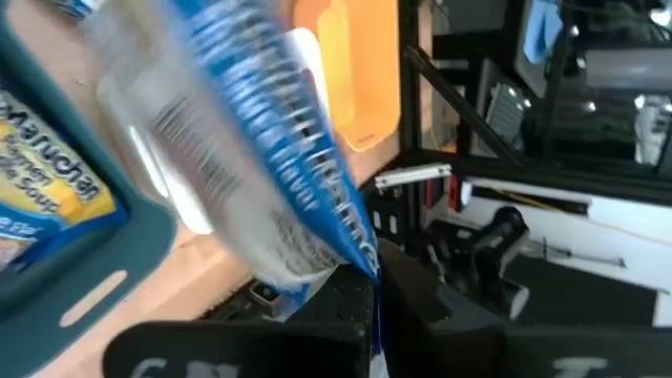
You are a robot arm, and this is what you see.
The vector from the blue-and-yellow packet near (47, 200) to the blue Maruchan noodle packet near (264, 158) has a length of 24.1 cm.
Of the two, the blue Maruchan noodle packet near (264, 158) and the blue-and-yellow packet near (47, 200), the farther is the blue-and-yellow packet.
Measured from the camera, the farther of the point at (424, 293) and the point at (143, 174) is the point at (143, 174).
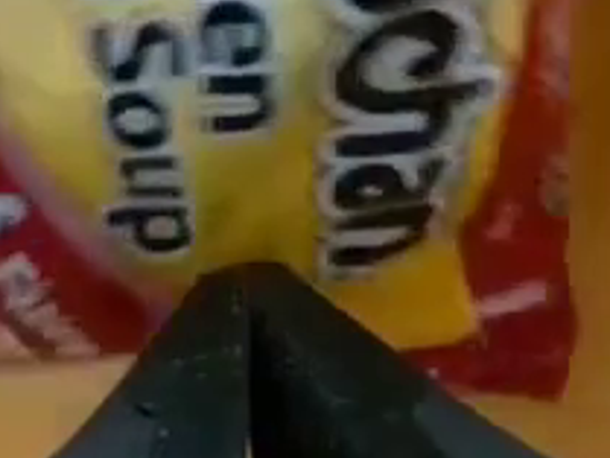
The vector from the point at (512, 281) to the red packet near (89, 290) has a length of 4.9 cm.
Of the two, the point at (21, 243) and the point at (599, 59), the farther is the point at (599, 59).
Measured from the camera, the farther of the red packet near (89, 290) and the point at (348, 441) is the red packet near (89, 290).
